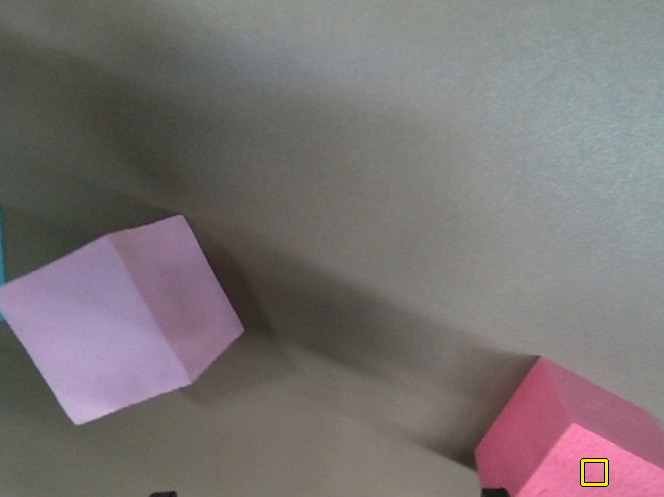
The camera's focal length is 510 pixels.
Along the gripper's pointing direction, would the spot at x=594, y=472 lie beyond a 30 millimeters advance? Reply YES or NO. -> NO.
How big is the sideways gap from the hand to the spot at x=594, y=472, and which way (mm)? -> About 94 millimeters to the right.
